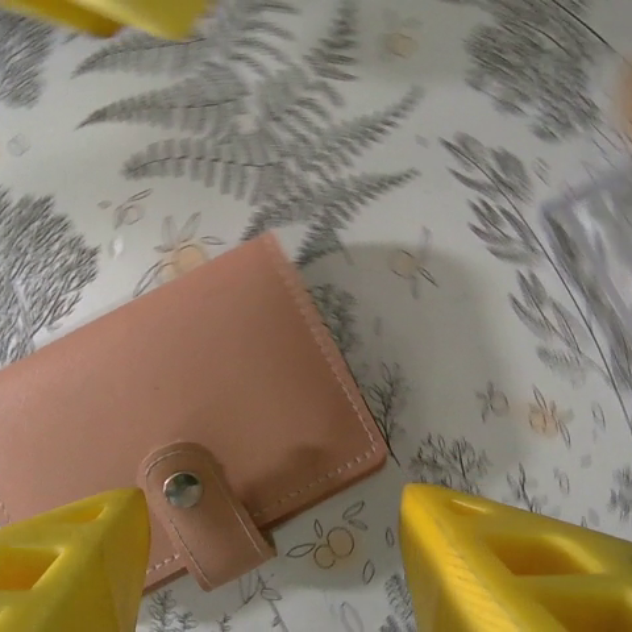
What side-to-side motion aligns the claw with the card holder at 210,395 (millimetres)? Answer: left 17
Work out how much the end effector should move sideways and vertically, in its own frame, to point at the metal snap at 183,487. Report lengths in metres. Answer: left 0.022, down 0.022
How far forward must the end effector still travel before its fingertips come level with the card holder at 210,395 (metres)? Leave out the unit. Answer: 0.048
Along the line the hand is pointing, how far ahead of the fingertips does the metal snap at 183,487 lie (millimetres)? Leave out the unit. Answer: 29
